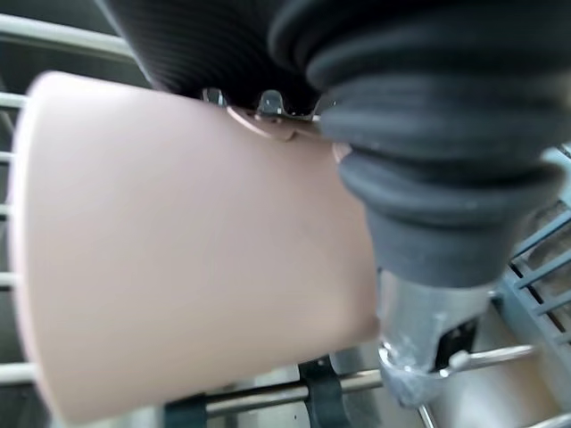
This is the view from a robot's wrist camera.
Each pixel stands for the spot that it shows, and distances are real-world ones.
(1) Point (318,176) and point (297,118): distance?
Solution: About 2.7 cm
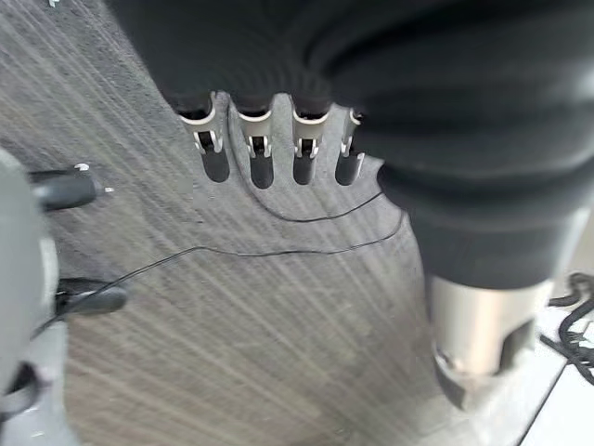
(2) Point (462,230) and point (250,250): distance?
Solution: About 73.9 cm
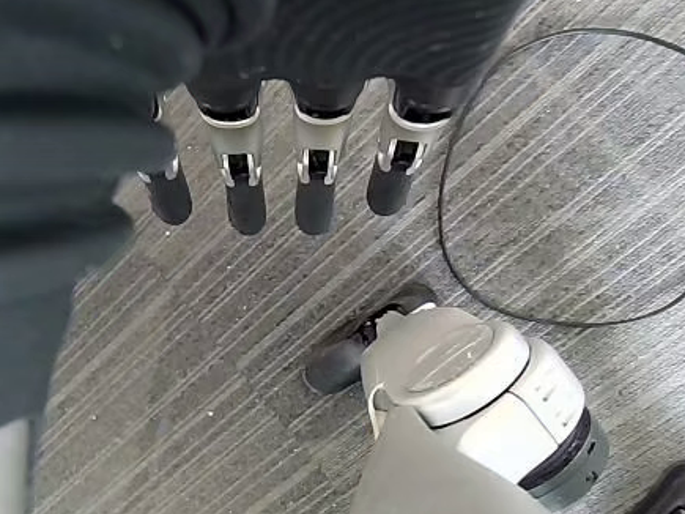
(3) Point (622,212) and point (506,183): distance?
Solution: About 12.4 cm
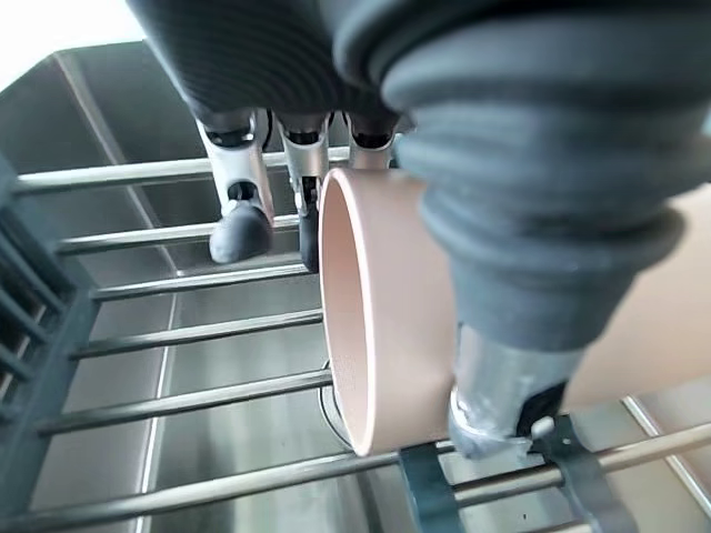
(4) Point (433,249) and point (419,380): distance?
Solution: About 3.4 cm
